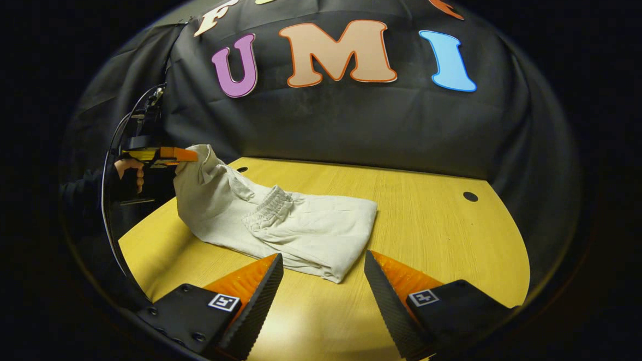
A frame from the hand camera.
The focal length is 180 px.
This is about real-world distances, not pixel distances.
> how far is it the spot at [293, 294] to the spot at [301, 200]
About 25.5 centimeters.
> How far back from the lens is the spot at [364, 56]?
About 38.8 centimeters.
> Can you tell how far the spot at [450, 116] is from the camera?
About 41.7 centimeters.
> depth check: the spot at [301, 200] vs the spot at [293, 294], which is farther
The spot at [301, 200].
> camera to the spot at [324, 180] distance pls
About 58.6 centimeters.
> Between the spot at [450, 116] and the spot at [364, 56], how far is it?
About 34.6 centimeters.
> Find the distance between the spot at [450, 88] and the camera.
About 36.1 centimeters.
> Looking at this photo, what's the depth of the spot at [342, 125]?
About 55.9 centimeters.
